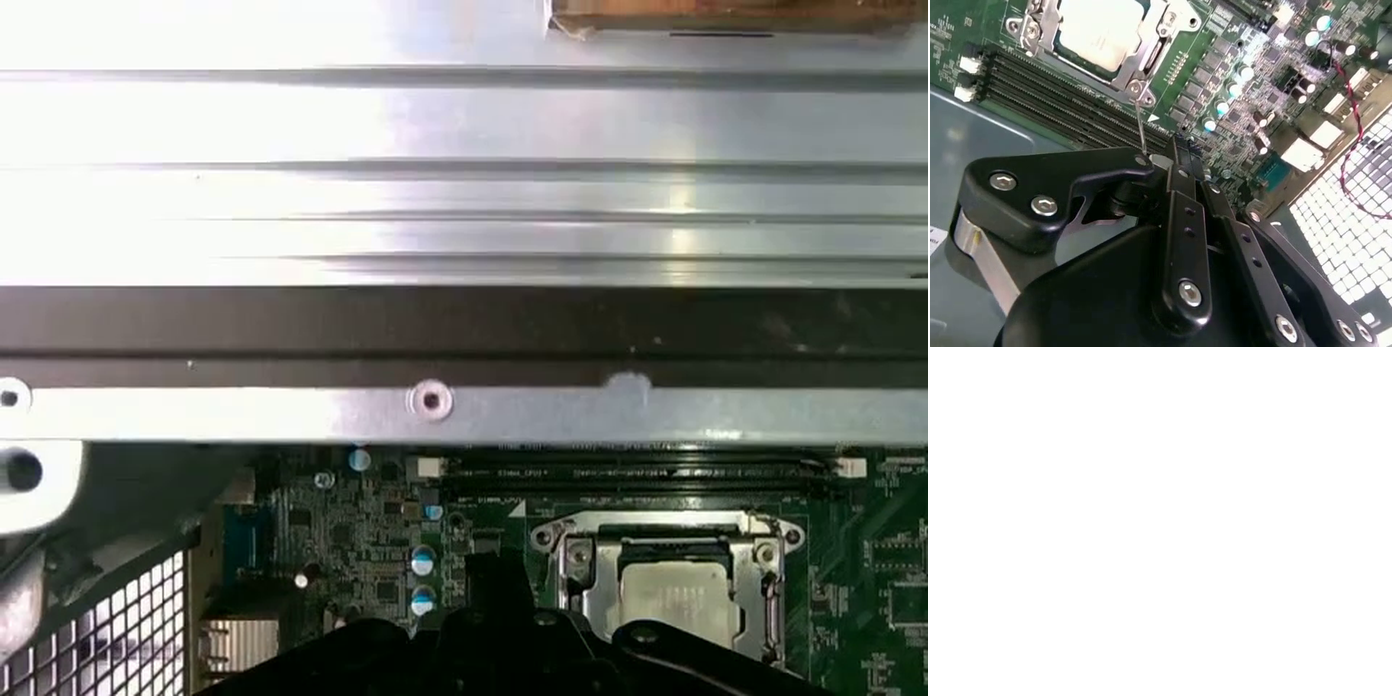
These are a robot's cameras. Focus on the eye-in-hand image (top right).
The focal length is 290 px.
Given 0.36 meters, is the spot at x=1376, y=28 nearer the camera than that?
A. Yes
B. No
A. Yes

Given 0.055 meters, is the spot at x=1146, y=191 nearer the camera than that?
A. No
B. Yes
A. No

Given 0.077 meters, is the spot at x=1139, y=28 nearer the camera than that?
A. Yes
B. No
B. No

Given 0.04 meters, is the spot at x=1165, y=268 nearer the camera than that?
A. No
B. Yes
A. No

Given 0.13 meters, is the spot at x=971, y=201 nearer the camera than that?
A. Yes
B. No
A. Yes

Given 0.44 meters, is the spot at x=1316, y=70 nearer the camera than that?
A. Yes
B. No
A. Yes

